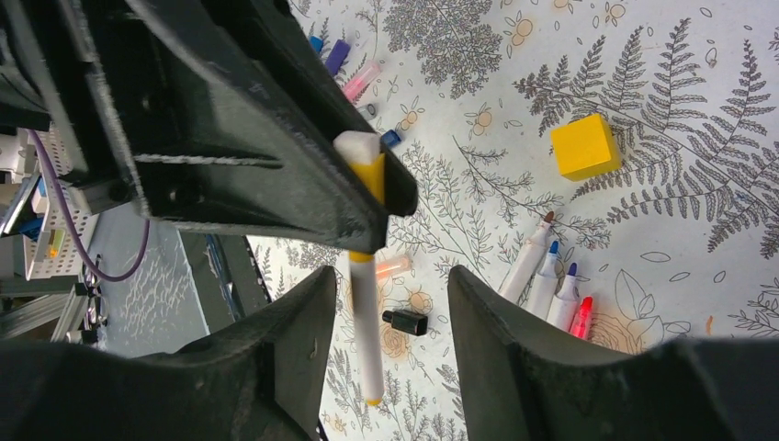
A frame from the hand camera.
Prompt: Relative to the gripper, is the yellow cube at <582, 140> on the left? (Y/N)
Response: N

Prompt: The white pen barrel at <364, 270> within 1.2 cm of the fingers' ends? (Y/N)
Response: N

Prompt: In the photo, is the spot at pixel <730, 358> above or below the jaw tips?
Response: below

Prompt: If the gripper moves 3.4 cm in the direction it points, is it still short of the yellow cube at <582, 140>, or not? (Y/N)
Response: Y

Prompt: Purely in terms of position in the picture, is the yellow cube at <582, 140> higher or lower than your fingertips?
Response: higher

